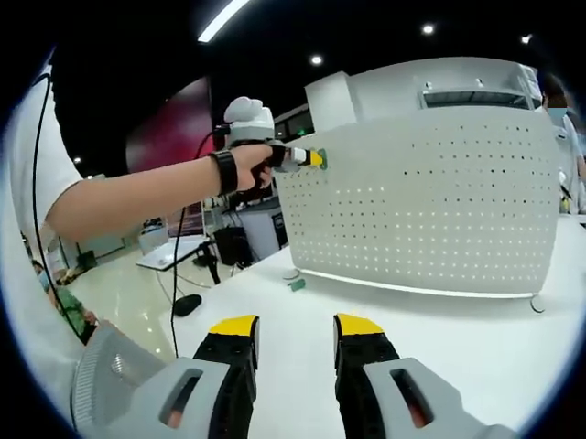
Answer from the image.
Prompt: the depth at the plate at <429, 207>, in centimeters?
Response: 29.6 cm.

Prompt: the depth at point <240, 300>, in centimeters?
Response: 47.8 cm.

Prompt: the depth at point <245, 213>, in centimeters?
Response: 259.9 cm.

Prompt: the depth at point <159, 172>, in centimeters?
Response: 18.3 cm.

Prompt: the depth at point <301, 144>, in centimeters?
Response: 43.8 cm.

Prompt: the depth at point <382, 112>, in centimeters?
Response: 220.9 cm.

